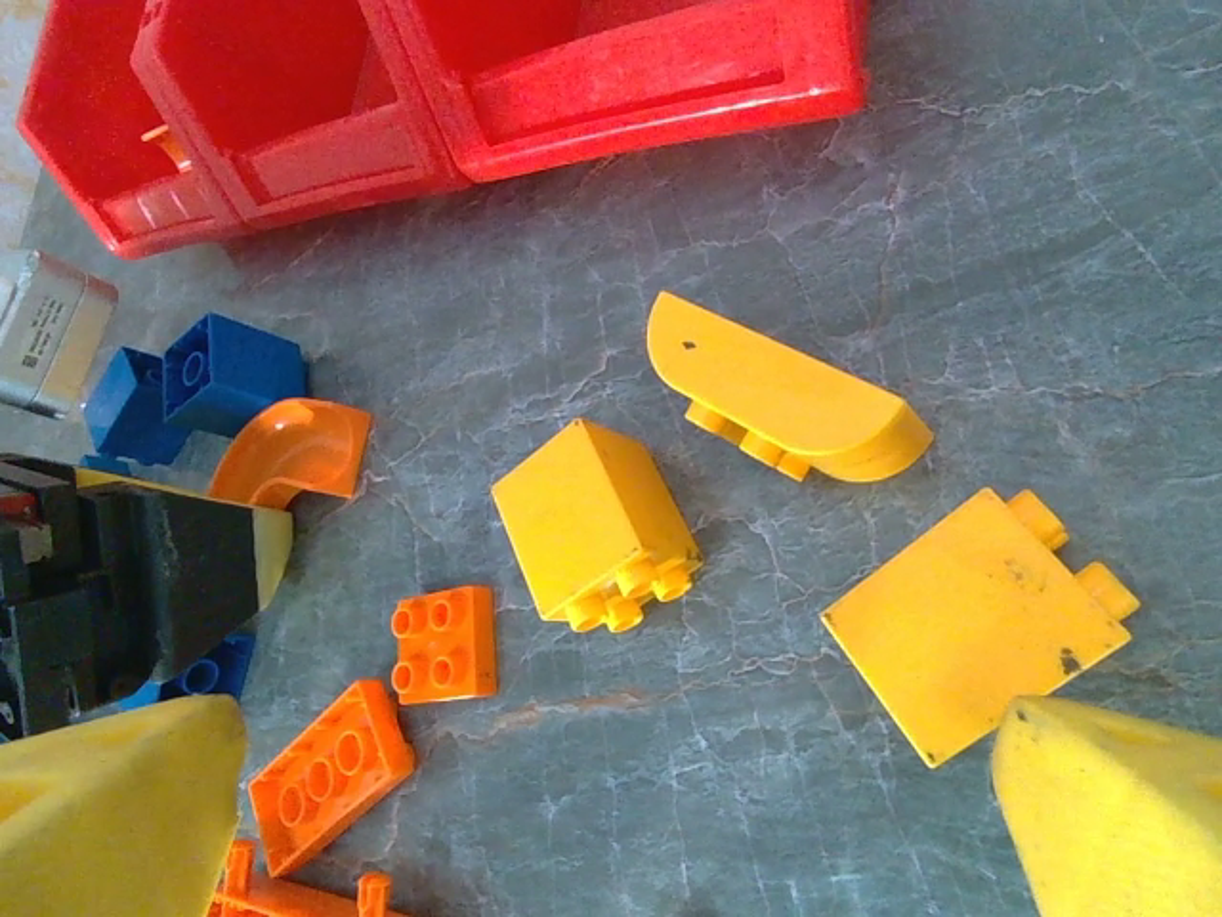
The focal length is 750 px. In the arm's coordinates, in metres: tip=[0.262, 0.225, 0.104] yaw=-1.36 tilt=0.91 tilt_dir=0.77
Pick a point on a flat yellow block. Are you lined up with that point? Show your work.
Flat yellow block: at (974, 621)
Where the gripper would land if lowered straight down: (849, 702)
Gap right in the picture ≈ 0.033 m
Gap up in the picture ≈ 0.015 m
Picture right, in the arm's axes = (cos(yaw), sin(yaw)) = (cos(-1.36), sin(-1.36)) = (0.209, -0.978)
Picture up, in the arm's axes = (-sin(yaw), cos(yaw)) = (0.978, 0.209)
Move = gap right * picture right + gap up * picture up = 0.033 * (0.209, -0.978) + 0.015 * (0.978, 0.209) = (0.022, -0.029) m
Target = tip + move = (0.262, 0.225) + (0.022, -0.029) = (0.284, 0.196) m
Distance to move = sqrt(0.022^2 + (-0.029)^2) = 0.036 m
Lined up (within 0.02 m)? 0.036 >= 0.02, so no
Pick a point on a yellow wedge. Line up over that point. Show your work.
Yellow wedge: at (596, 520)
Where the gripper would land if lowered straight down: (849, 702)
Gap right in the picture ≈ -0.045 m
Gap up in the picture ≈ 0.040 m
Picture right, in the arm's axes = (cos(yaw), sin(yaw)) = (cos(-1.36), sin(-1.36)) = (0.209, -0.978)
Picture up, in the arm's axes = (-sin(yaw), cos(yaw)) = (0.978, 0.209)
Move = gap right * picture right + gap up * picture up = -0.045 * (0.209, -0.978) + 0.040 * (0.978, 0.209) = (0.030, 0.052) m
Target = tip + move = (0.262, 0.225) + (0.030, 0.052) = (0.292, 0.277) m
Distance to move = sqrt(0.030^2 + 0.052^2) = 0.060 m
Lined up to begin with (within 0.02 m)? 0.060 >= 0.02, so no
